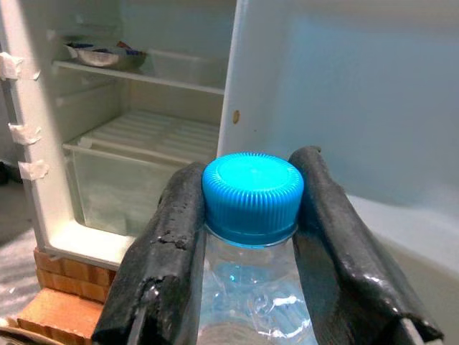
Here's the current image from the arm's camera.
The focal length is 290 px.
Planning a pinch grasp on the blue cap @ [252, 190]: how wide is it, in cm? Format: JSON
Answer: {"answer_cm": 2.6}
